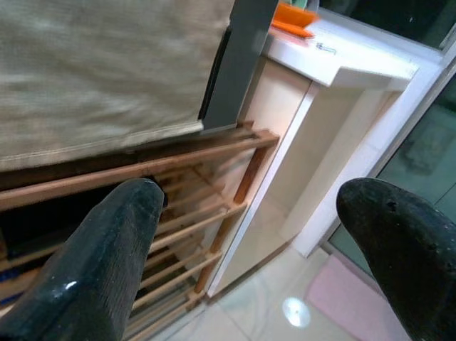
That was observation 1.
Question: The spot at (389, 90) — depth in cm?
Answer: Roughly 77.4cm from the viewpoint.

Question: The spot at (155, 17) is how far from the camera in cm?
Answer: Around 26.4cm.

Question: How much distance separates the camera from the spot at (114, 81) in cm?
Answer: 27.0cm or so.

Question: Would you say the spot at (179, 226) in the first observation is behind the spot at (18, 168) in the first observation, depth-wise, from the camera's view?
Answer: Yes.

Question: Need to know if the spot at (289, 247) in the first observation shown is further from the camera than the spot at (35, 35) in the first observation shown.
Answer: Yes.

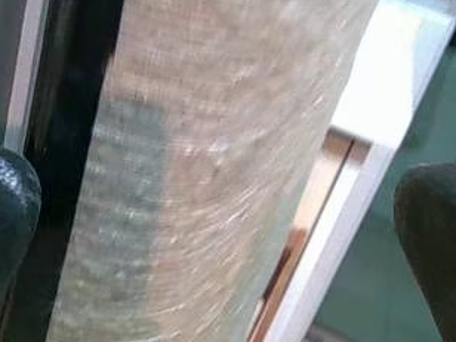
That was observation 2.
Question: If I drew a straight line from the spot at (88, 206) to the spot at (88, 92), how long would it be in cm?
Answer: It's about 2.0cm.

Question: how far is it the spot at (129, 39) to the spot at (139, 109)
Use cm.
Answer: 1.2cm or so.

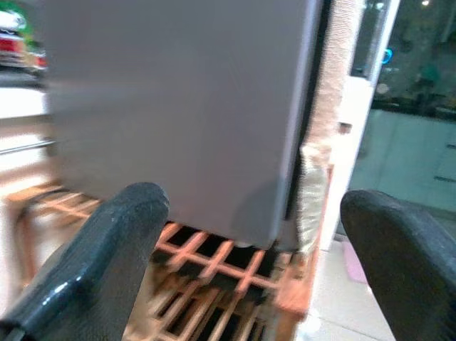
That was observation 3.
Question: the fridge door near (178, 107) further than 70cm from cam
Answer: No.

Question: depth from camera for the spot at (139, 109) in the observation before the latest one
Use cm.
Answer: That's 8.9cm.

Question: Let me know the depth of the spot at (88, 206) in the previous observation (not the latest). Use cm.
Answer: Roughly 9.5cm.

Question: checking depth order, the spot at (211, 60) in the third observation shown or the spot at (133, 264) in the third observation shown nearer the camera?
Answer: The spot at (133, 264) in the third observation shown is closer.

